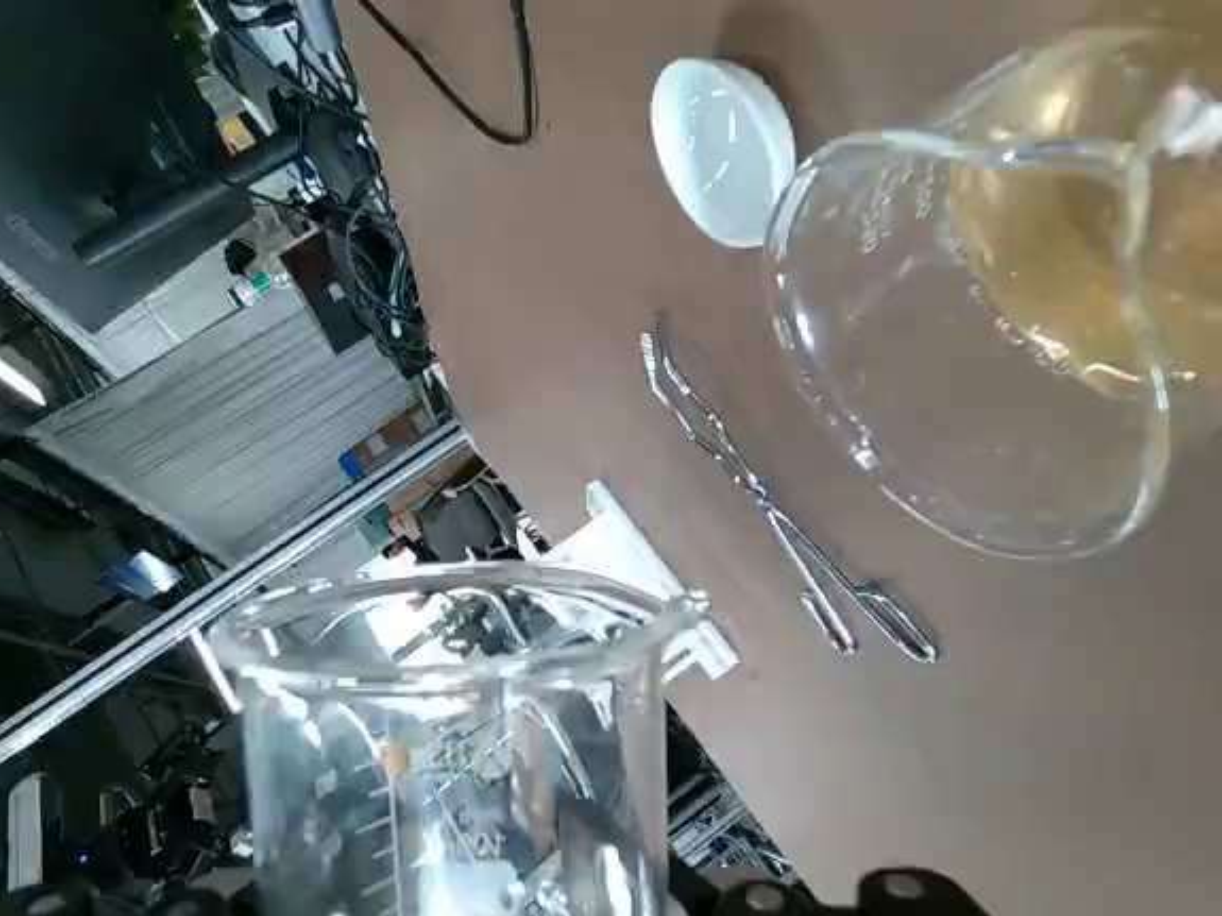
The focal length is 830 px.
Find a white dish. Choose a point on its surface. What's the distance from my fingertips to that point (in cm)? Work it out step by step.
Where the fingertips would meet: pixel (499, 802), depth ≈ 15.6 cm
White dish: pixel (719, 122), depth ≈ 27.7 cm
Forward = object depth - fingertip depth = 27.7 - 15.6 = 12.1 cm
Right of the fingertips ≈ 6.8 cm
Down from the fingertips ≈ -18.7 cm
Distance = √(forward² + right² + down²) = √(12.1² + 6.8² + (-18.7)²) = 23.3 cm
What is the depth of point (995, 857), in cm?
50.4
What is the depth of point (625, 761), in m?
0.111
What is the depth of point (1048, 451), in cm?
15.1
